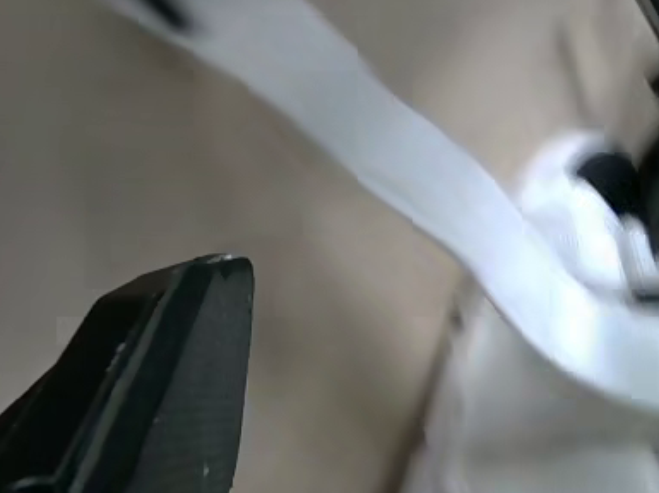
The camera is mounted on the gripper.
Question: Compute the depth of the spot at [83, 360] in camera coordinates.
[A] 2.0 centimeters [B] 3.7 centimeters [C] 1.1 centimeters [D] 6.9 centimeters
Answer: D

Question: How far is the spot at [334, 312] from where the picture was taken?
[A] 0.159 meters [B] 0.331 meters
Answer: A

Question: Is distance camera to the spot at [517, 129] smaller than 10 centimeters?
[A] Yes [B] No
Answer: B

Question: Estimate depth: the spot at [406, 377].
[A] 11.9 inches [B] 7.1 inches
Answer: B

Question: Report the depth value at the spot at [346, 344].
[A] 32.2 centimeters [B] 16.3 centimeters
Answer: B

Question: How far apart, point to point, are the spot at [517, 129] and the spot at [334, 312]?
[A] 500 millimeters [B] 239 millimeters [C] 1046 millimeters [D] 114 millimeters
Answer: D

